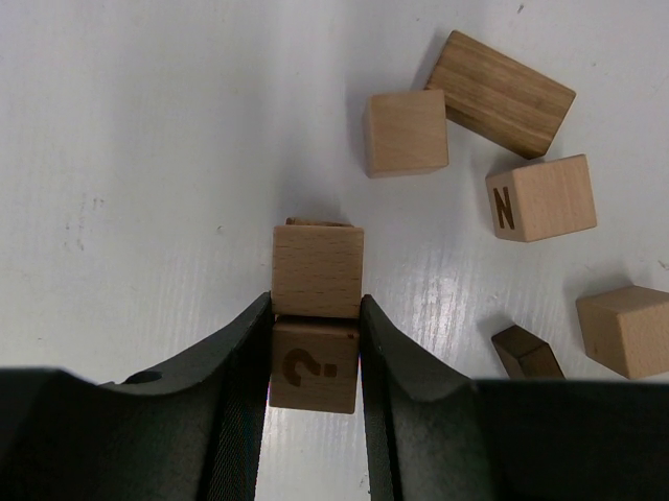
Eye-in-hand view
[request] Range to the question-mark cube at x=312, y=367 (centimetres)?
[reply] That's 13.2 centimetres.
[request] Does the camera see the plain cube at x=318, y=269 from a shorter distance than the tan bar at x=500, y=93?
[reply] Yes.
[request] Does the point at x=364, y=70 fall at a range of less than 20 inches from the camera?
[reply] Yes.
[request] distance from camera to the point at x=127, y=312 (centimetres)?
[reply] About 19.2 centimetres from the camera.
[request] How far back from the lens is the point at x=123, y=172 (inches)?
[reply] Around 7.3 inches.
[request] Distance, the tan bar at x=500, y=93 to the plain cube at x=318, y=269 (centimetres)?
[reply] approx 11.0 centimetres
